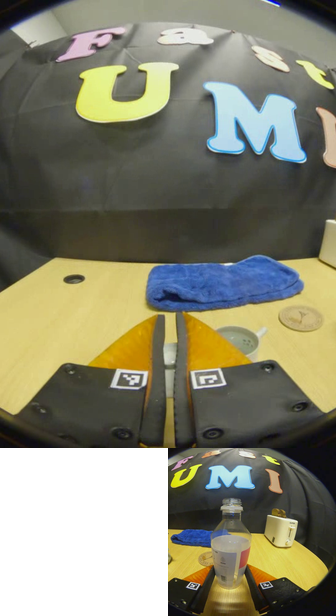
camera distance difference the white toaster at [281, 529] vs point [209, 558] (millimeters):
138
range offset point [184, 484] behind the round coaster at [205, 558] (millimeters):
99
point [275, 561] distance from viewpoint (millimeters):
262
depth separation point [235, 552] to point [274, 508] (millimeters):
350
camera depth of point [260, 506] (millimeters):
527
